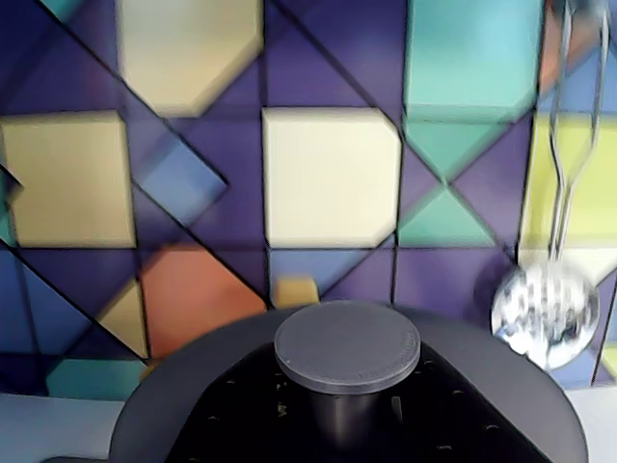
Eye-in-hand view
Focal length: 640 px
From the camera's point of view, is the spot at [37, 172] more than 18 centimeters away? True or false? true
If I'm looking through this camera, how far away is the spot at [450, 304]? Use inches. 12.1 inches
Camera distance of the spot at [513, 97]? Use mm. 271 millimeters
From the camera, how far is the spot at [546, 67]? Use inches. 10.5 inches
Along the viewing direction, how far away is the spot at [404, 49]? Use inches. 10.2 inches
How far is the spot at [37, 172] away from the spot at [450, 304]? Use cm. 20.2 centimeters
